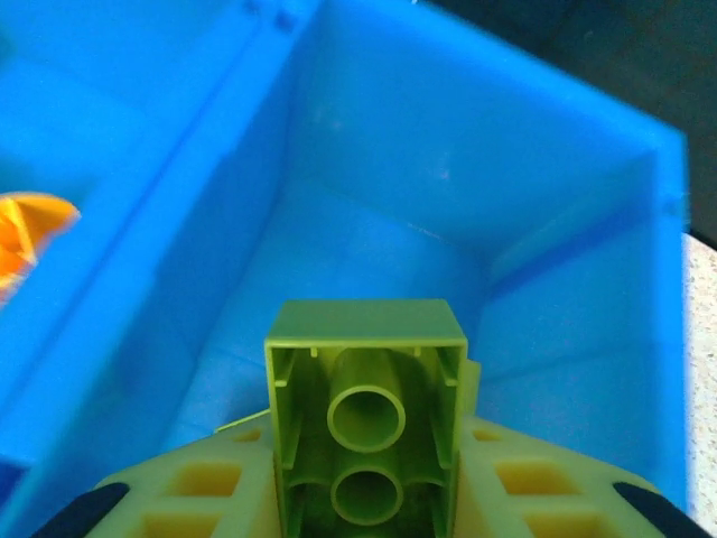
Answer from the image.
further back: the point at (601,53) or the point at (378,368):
The point at (601,53).
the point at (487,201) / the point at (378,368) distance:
0.160 m.
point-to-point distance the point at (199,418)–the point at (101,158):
0.134 m.
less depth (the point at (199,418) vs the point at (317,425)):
The point at (317,425).
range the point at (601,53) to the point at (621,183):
0.129 m.
